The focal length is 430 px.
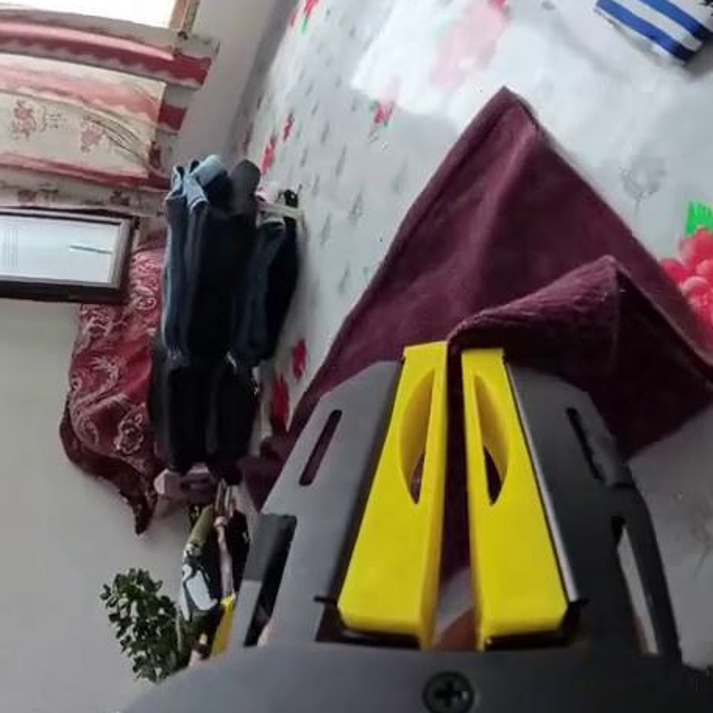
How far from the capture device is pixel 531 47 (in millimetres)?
351

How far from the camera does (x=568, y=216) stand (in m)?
0.309

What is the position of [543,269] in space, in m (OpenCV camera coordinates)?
(0.149, -0.071, 0.325)

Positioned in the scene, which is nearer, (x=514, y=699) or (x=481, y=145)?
(x=514, y=699)

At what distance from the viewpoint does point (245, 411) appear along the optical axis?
3.882 feet

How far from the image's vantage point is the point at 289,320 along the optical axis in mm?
944

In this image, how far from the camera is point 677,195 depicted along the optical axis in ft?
0.744

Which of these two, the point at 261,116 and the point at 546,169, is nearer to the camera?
the point at 546,169

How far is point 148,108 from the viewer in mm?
1610

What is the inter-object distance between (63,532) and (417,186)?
6.815 ft

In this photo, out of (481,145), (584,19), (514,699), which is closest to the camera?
(514,699)

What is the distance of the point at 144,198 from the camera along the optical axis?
188.0 centimetres

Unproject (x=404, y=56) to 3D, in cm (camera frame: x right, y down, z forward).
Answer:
(5.8, -45.9, 58.0)

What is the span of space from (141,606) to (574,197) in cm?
166.6

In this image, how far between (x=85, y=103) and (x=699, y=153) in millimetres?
2107

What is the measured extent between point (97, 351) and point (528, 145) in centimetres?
200.3

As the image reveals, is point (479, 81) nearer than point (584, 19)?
No

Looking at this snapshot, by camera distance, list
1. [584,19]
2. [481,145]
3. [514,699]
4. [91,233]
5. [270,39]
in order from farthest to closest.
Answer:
[91,233], [270,39], [481,145], [584,19], [514,699]

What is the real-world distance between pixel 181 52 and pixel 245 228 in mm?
1218

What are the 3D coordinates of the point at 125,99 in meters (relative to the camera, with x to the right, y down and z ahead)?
(-1.010, -1.053, 1.548)

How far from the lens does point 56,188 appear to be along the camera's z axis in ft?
5.477

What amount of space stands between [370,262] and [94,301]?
176.2 cm

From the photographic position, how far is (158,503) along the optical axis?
1.836 metres
